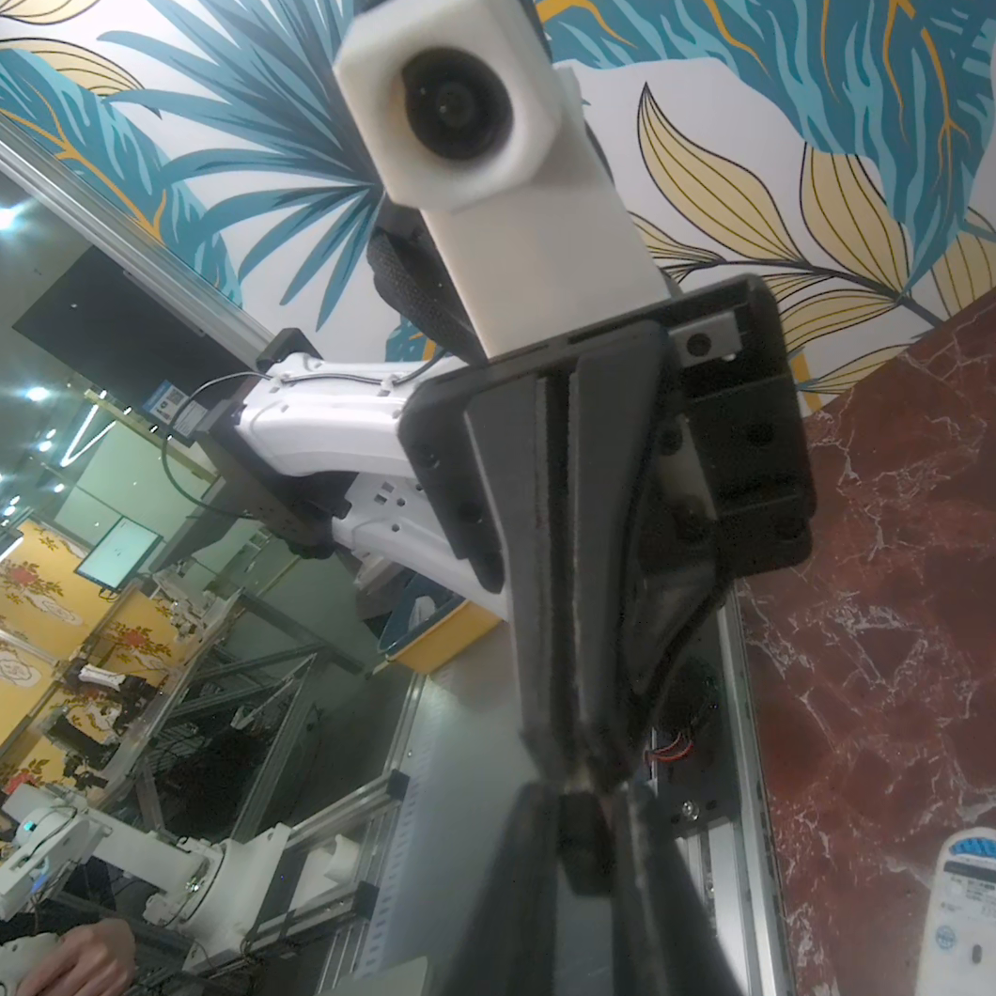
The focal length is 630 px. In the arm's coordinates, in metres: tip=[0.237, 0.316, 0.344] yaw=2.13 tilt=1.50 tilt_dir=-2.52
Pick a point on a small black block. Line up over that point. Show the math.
Small black block: at (579, 841)
Going straight down, the gripper lands at: (585, 815)
Offset right in the image ≈ 0.004 m
Offset up in the image ≈ -0.007 m
Image right, in the arm's axes = (cos(yaw), sin(yaw)) = (cos(2.13), sin(2.13)) = (-0.531, 0.848)
Image up, in the arm's axes = (-sin(yaw), cos(yaw)) = (-0.848, -0.531)
Move = offset right × image right + offset up × image up = 0.004 × (-0.531, 0.848) + (-0.007) × (-0.848, -0.531) = (0.004, 0.007) m
Target = tip + move = (0.237, 0.316) + (0.004, 0.007) = (0.241, 0.323) m
Length of the move = √(0.004² + 0.007²) = 0.008 m
Already lined up (within 0.02 m)? 0.008 < 0.02, so yes
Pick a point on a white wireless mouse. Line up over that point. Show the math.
White wireless mouse: at (986, 934)
Going straight down, the gripper lands at: (585, 815)
Offset right in the image ≈ -0.024 m (as if seen from straight overhead; perspective puts the point's pixel right of the landing spot)
Offset up in the image ≈ 0.089 m (as if seen from straight overhead; perspective puts the point's pixel below the landing spot)
Image right, in the arm's axes = (cos(yaw), sin(yaw)) = (cos(2.13), sin(2.13)) = (-0.531, 0.848)
Image up, in the arm's axes = (-sin(yaw), cos(yaw)) = (-0.848, -0.531)
Move = offset right × image right + offset up × image up = -0.024 × (-0.531, 0.848) + 0.089 × (-0.848, -0.531) = (-0.063, -0.068) m
Target = tip + move = (0.237, 0.316) + (-0.063, -0.068) = (0.174, 0.248) m
Length of the move = √((-0.063)² + (-0.068)²) = 0.093 m
Already lined up (within 0.02 m)? 0.093 ≥ 0.02, so no
